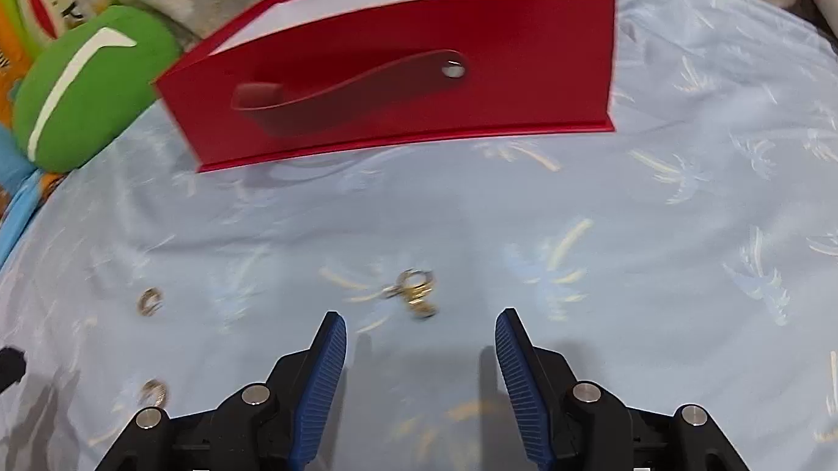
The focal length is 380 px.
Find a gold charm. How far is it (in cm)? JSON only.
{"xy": [414, 284], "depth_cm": 16.5}
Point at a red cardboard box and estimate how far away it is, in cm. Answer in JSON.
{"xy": [479, 39], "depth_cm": 18.5}
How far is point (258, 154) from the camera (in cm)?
26.8
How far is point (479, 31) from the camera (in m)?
0.182
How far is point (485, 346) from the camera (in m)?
0.139
